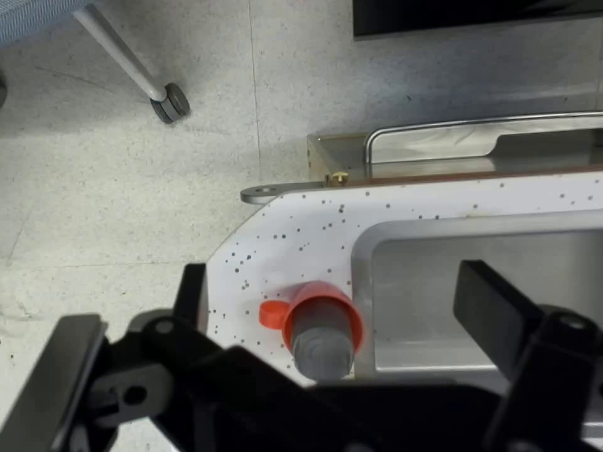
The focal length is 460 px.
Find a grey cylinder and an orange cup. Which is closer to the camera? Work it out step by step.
Grey cylinder: at (321, 343), depth ≈ 29.0 cm
Orange cup: at (277, 309), depth ≈ 33.8 cm
Depths: 29.0 < 33.8
Closer to the camera: grey cylinder
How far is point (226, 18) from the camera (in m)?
0.842
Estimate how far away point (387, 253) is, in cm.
40.6
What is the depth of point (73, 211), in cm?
96.2
